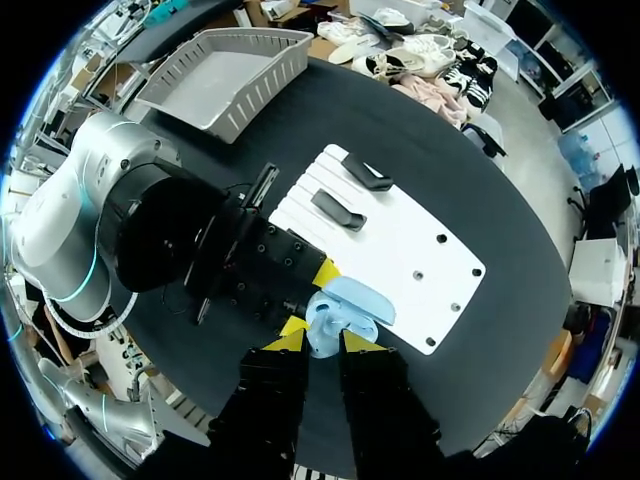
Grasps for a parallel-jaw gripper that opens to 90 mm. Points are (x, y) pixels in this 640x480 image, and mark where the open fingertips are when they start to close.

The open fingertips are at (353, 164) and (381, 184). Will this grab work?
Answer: No

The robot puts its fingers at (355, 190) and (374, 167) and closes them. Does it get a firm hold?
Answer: Yes

